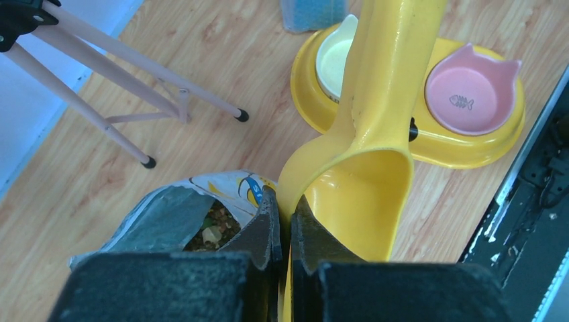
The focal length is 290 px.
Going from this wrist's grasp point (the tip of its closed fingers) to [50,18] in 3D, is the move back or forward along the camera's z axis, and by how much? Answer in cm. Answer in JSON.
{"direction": "forward", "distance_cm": 5.8}

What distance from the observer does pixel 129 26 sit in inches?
21.30

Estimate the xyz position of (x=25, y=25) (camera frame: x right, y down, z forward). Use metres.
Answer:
(-0.190, -0.100, 0.206)

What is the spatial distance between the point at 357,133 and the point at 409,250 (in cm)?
40.5

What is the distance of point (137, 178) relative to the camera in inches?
19.55

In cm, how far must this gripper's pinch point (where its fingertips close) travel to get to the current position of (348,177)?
3.4

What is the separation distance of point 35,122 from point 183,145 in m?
0.27

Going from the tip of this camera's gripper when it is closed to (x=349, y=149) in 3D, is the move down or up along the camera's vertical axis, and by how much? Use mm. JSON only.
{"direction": "up", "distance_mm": 22}

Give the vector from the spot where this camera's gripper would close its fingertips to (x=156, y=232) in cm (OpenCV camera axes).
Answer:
(-10.3, 3.7, 7.8)

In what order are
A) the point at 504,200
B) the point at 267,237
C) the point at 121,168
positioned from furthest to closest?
the point at 121,168, the point at 504,200, the point at 267,237

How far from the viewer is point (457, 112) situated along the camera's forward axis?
0.45 m

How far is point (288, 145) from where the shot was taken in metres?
0.48

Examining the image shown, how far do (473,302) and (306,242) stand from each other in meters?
0.06

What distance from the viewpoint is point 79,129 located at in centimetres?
51.8

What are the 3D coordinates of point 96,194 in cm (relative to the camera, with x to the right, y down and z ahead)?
(-33.6, 5.3, 49.8)

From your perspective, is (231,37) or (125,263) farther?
(231,37)

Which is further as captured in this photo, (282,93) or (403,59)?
(282,93)

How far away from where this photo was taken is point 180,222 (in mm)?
244

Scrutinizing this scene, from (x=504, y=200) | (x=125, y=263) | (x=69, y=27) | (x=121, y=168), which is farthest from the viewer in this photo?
(x=121, y=168)

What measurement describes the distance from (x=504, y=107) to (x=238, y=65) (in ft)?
1.41

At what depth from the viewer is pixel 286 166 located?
0.13m

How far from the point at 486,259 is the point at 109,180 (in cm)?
62.5

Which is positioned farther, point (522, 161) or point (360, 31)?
point (522, 161)

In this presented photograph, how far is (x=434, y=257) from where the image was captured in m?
0.44

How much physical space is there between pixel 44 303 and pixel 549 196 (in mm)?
822

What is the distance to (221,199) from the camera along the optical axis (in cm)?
17.5

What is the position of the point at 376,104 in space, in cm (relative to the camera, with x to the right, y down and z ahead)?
(2.9, -2.0, 9.7)
